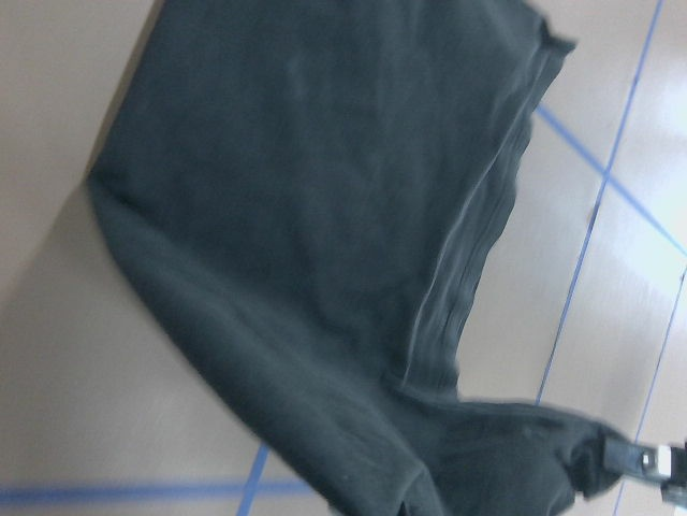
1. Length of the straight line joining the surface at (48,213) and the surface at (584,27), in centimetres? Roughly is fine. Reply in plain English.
Around 54 centimetres, point to point.
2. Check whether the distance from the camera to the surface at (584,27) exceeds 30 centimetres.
yes
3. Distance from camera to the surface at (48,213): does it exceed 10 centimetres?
yes
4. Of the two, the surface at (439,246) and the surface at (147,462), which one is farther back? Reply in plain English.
The surface at (439,246) sits farther back.
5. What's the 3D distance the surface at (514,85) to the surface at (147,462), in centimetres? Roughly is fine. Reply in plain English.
approx 42 centimetres
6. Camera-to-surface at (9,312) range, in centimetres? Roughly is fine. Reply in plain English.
It's about 25 centimetres away.
